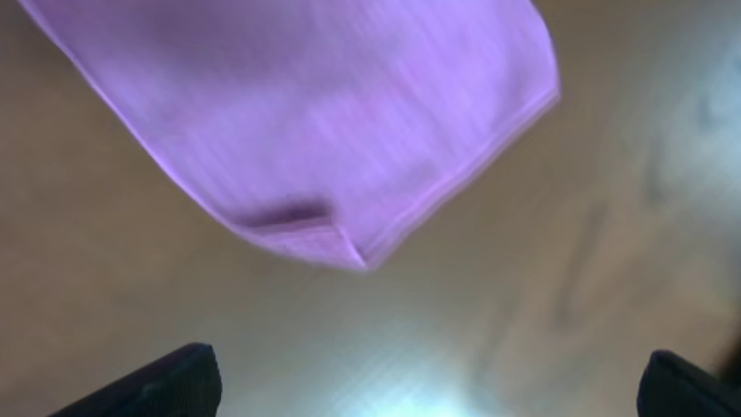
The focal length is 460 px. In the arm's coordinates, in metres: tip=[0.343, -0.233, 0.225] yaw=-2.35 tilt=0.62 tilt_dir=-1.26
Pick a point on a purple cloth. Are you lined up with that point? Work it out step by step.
Purple cloth: pixel (323, 80)
Where the gripper would land if it went straight down: (317, 284)
Error right in the picture ≈ -0.001 m
Error up in the picture ≈ 0.141 m
Picture right, in the arm's axes = (cos(yaw), sin(yaw)) = (cos(-2.35), sin(-2.35)) = (-0.703, -0.711)
Picture up, in the arm's axes = (-sin(yaw), cos(yaw)) = (0.711, -0.703)
Move = error right * picture right + error up * picture up = -0.001 * (-0.703, -0.711) + 0.141 * (0.711, -0.703) = (0.101, -0.098) m
Goal = tip + move = (0.343, -0.233) + (0.101, -0.098) = (0.444, -0.331) m
Length of the move = sqrt(0.101^2 + (-0.098)^2) = 0.141 m
Lined up (within 0.02 m)? 0.141 >= 0.02, so no
